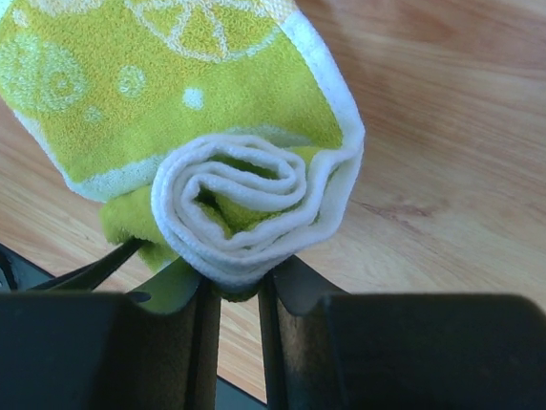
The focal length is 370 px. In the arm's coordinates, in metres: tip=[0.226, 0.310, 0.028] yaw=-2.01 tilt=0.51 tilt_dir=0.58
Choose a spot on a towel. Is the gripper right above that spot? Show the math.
Towel: pixel (186, 101)
Where the gripper would land: (255, 208)
Error right in the picture ≈ -0.017 m
Error up in the picture ≈ 0.053 m
Picture right, in the arm's axes = (cos(yaw), sin(yaw)) = (cos(-2.01), sin(-2.01)) = (-0.425, -0.905)
Picture up, in the arm's axes = (-sin(yaw), cos(yaw)) = (0.905, -0.425)
Move = error right * picture right + error up * picture up = -0.017 * (-0.425, -0.905) + 0.053 * (0.905, -0.425) = (0.055, -0.007) m
Target = tip + move = (0.226, 0.310) + (0.055, -0.007) = (0.281, 0.303) m
Distance to move = sqrt(0.055^2 + (-0.007)^2) = 0.055 m
Lined up (within 0.02 m)? 0.055 >= 0.02, so no
